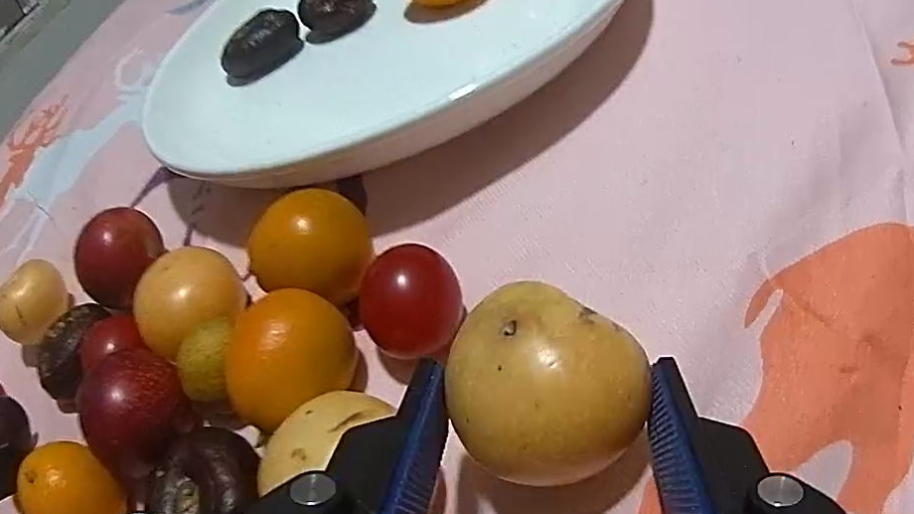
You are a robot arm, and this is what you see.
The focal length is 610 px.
<question>Is it the plate or the fruit located at x=547, y=388 that's farther from the camera?</question>
<answer>the plate</answer>
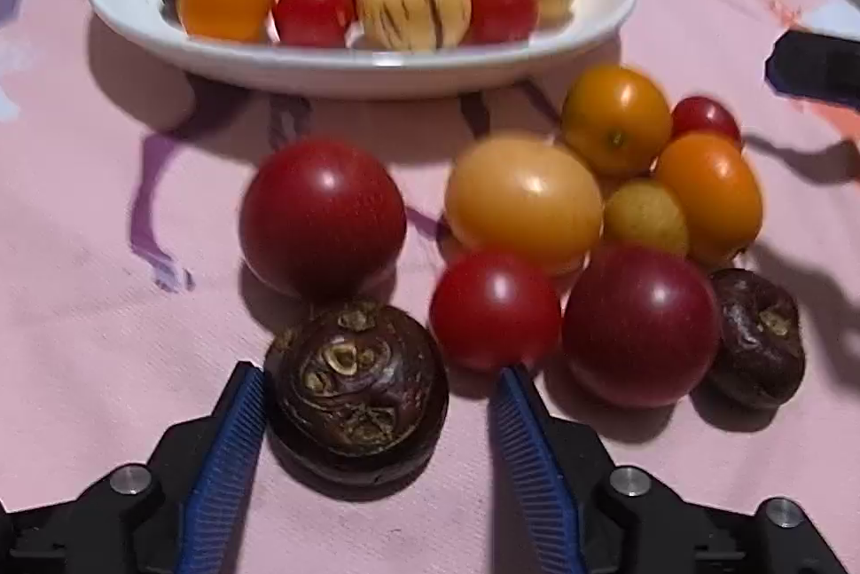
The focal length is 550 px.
<question>Is it the dark wrinkled fruit located at x=359, y=392 or the orange located at x=714, y=184 that's farther from the camera?</question>
<answer>the orange</answer>
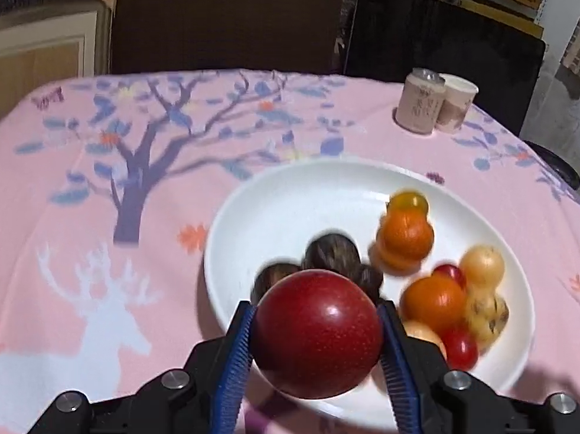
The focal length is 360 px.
<question>Is it the red fruit located at x=318, y=329 or the white plate that's farther from the camera?</question>
<answer>the white plate</answer>
